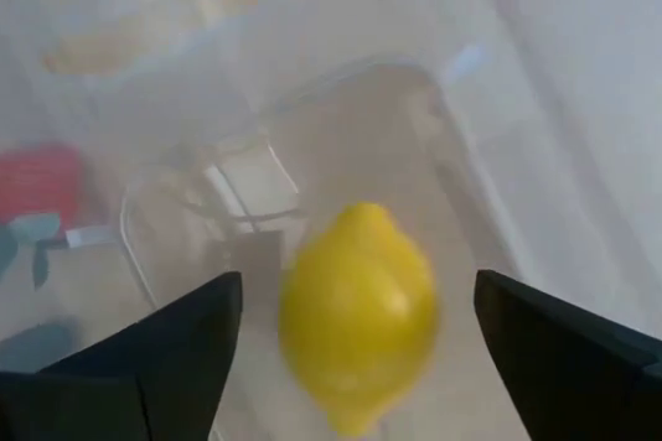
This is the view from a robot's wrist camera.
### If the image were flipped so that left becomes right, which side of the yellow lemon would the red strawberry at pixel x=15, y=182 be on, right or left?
Right.

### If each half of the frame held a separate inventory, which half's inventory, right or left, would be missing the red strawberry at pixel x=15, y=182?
Right.

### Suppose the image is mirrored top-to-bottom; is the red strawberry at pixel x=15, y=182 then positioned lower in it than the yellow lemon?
Yes.

